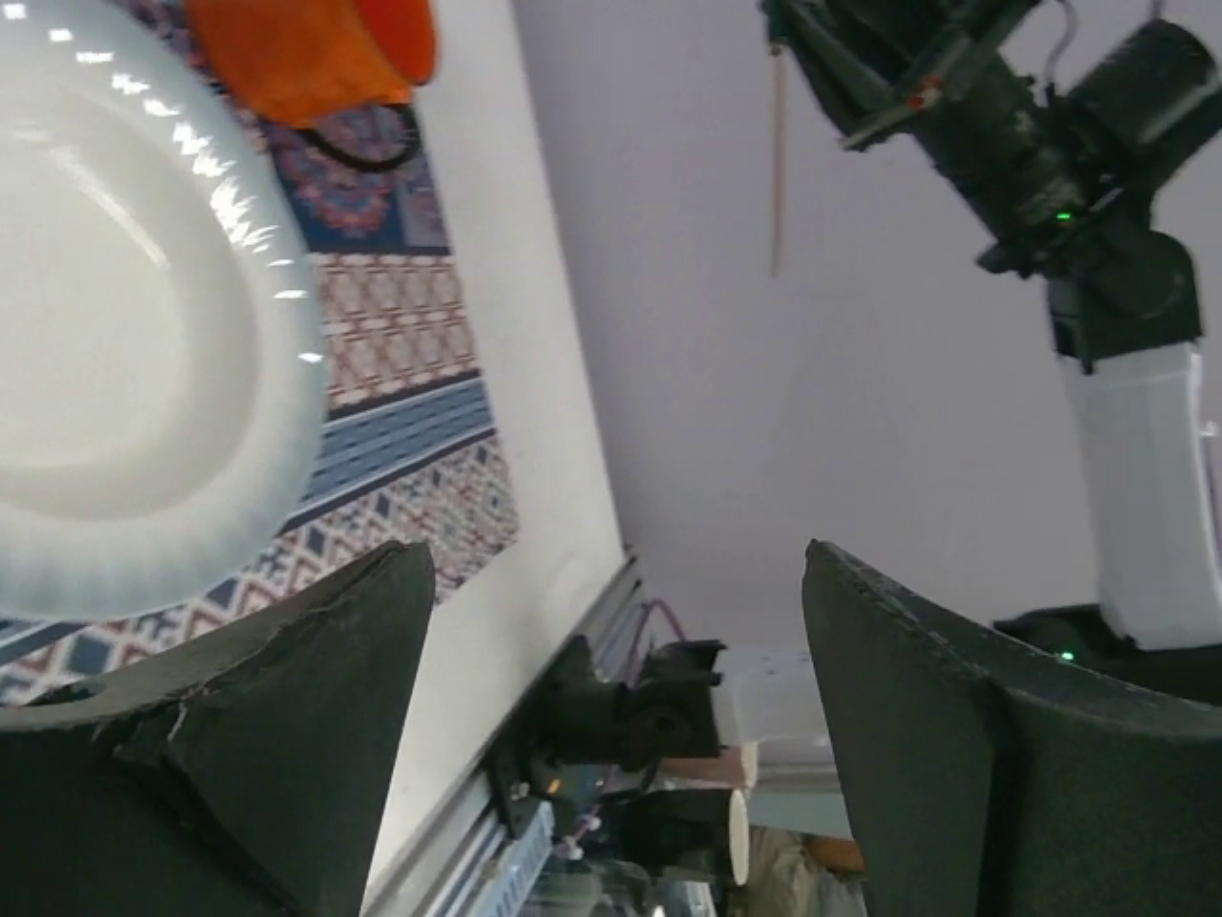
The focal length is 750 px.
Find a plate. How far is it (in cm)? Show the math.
Position in the image: (163, 363)
Edge pixels: (163, 48), (163, 608)
Apparent size = 608 − 48 = 560 px
Physical size ≈ 20.3 cm
Depth = focal length × physical size / apparent size = 750 × 20.3 / 560 = 27.2 cm
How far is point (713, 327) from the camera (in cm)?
80.0
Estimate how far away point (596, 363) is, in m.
0.84
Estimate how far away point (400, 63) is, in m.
0.39
